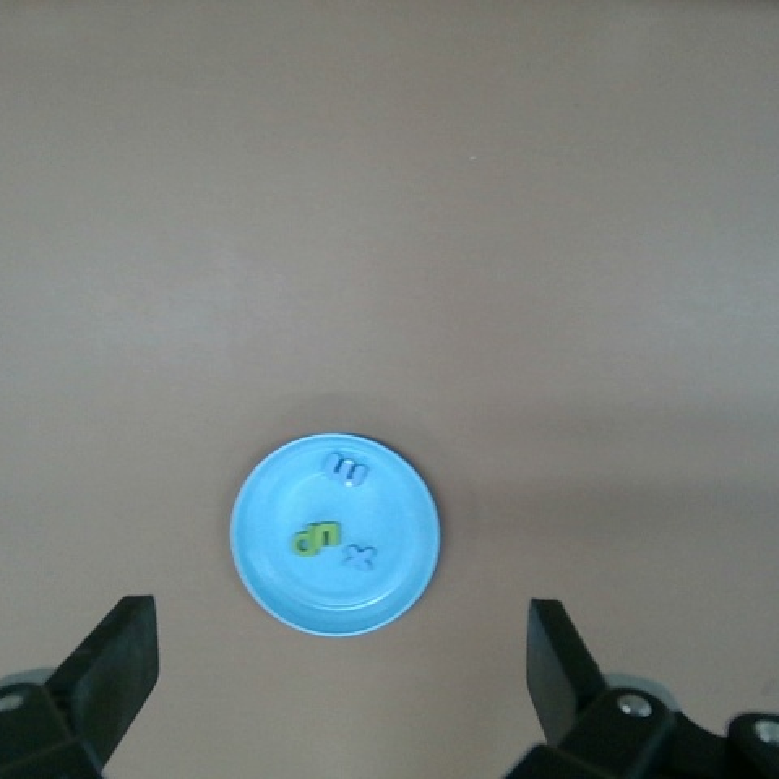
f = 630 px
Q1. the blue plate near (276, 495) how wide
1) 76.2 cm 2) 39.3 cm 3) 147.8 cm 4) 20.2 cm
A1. 4

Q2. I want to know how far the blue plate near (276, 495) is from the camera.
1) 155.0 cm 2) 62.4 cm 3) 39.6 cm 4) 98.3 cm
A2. 2

